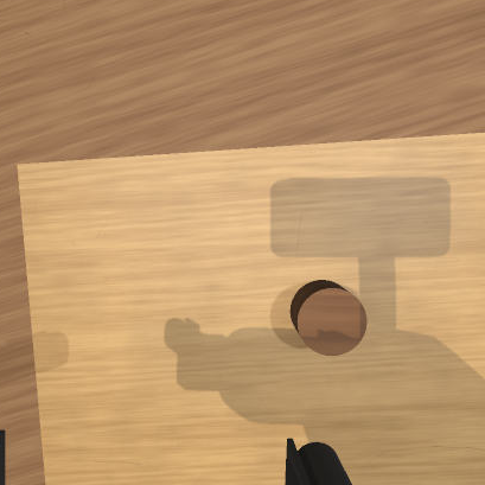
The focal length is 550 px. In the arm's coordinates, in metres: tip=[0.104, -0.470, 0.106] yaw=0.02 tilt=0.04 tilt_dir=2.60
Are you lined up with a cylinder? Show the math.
Cylinder: pixel (327, 318)
Going straight down, the gripper lands at: (186, 299)
Gap right in the picture ≈ 0.080 m
Gap up in the picture ≈ -0.002 m
Picture right, in the arm's axes = (cos(yaw), sin(yaw)) = (cos(0.02), sin(0.02)) = (1.000, 0.020)
Picture up, in the arm's axes = (-sin(yaw), cos(yaw)) = (-0.020, 1.000)
Move = gap right × picture right + gap up × picture up = 0.080 × (1.000, 0.020) + (-0.002) × (-0.020, 1.000) = (0.080, 0.000) m
Goal = tip + move = (0.104, -0.470) + (0.080, 0.000) = (0.184, -0.470) m
Length of the move = √(0.080² + 0.000²) = 0.080 m
Lined up (within 0.02 m)? 0.080 ≥ 0.02, so no
